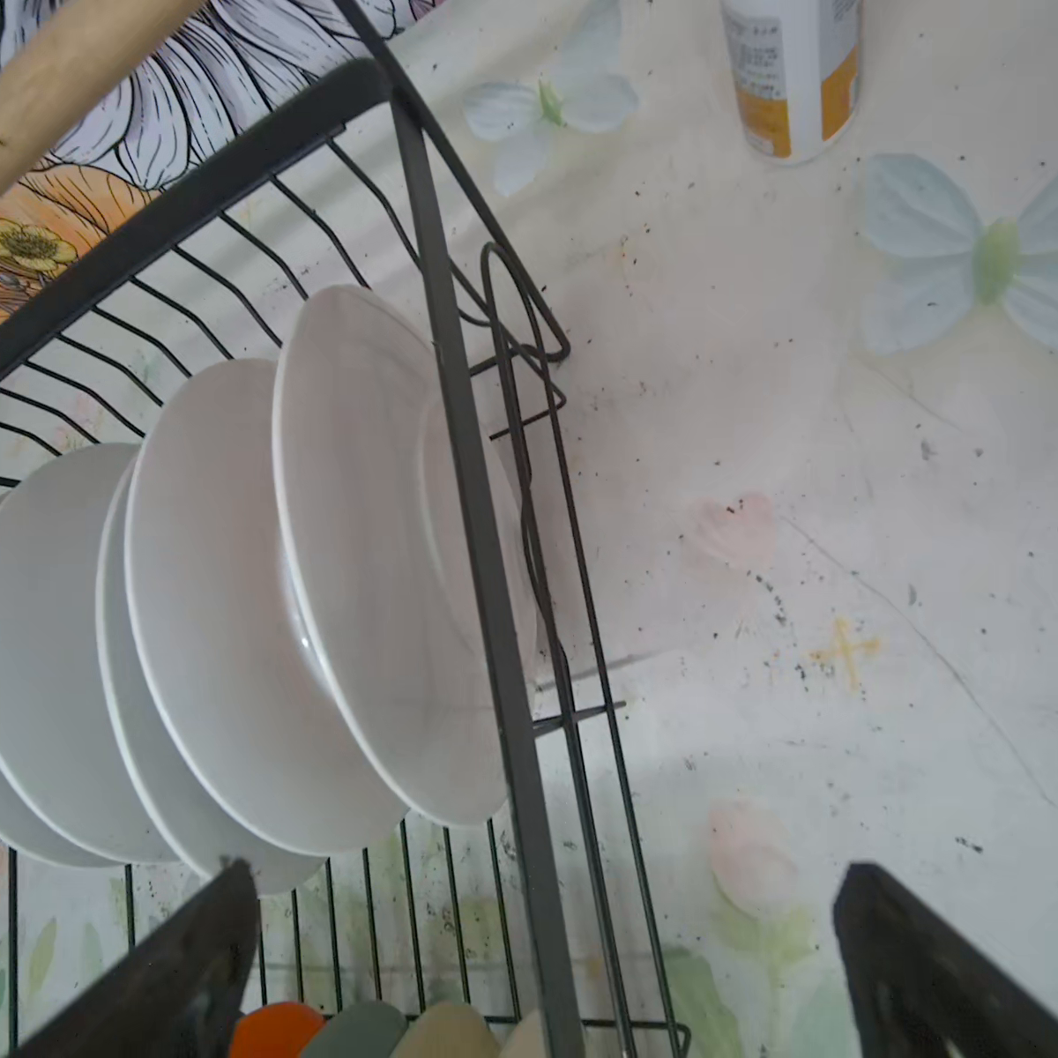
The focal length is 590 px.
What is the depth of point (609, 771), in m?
0.276
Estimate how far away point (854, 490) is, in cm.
24.4
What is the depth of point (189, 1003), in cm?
7.4
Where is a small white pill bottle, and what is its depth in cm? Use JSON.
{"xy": [791, 38], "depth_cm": 21.4}
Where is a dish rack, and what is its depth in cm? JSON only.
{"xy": [332, 108], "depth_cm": 18.6}
